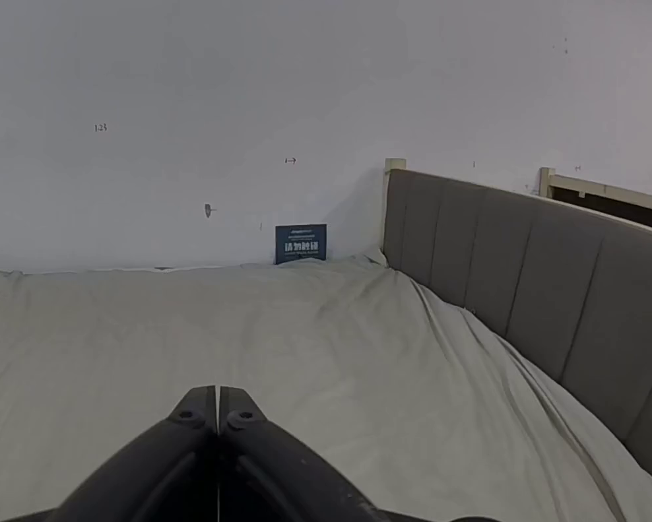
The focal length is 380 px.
Of the pair point (120, 313) and point (486, 452), the one farther out is point (120, 313).
The distance between the lens and point (387, 194) is 121.4 cm.
Of point (546, 293) and point (368, 103), the one nearer the lens is point (546, 293).
The distance from the camera to point (113, 258) is 109.9 cm.
The estimated distance from point (486, 452) to point (546, 293) is 27.9 cm.
